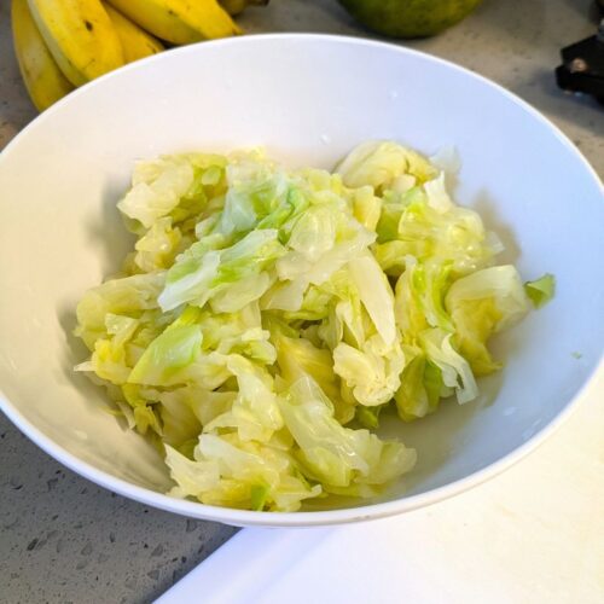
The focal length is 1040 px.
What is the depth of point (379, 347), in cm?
39.6
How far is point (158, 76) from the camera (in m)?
0.46
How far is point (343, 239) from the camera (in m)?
0.41
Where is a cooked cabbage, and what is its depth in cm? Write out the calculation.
Position in the image: (294, 319)
Opposite edges: (80, 370), (547, 276)
Size in pixels = sqrt((547 - 80)^2 + (370 - 276)^2) = 476 px
Real size ≈ 18.5 cm
Depth = focal length * real size / size in pixels = 1040 * 18.5 / 476 = 40.4 cm
